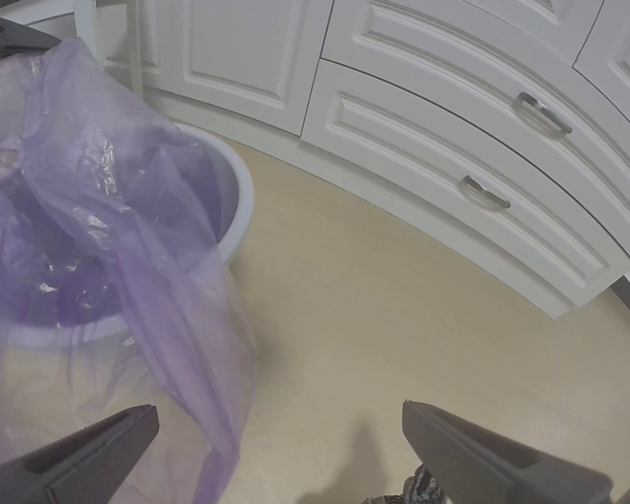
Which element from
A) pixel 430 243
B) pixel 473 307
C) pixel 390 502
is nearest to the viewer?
pixel 390 502

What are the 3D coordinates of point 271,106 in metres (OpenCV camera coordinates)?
(-0.089, -0.330, 0.563)

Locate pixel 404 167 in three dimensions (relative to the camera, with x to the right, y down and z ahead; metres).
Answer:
(0.185, -0.173, 0.535)

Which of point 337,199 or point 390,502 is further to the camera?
point 337,199

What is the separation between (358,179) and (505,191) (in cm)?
30.9

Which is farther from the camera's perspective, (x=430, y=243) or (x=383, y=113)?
(x=430, y=243)

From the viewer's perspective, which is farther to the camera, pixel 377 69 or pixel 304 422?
pixel 377 69

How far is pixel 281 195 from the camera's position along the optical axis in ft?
1.882

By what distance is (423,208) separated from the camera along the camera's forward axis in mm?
587

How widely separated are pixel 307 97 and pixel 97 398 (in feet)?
2.077

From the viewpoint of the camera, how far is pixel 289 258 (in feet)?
1.534

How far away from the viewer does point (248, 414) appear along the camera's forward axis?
28.9cm

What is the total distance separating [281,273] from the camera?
44.4cm

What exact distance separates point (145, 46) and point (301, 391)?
35.42 inches

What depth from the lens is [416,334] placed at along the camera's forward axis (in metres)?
0.437

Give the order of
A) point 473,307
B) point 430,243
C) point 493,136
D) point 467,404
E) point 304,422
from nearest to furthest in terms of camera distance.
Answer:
point 304,422 < point 467,404 < point 493,136 < point 473,307 < point 430,243

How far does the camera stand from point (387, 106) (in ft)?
1.559

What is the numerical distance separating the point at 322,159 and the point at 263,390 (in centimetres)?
50.1

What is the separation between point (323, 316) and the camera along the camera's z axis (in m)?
0.411

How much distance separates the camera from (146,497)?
6.60 inches

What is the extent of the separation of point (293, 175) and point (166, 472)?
2.008ft

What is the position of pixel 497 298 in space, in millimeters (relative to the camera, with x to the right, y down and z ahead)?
(429, 98, 563)

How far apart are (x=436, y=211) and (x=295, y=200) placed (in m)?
0.310
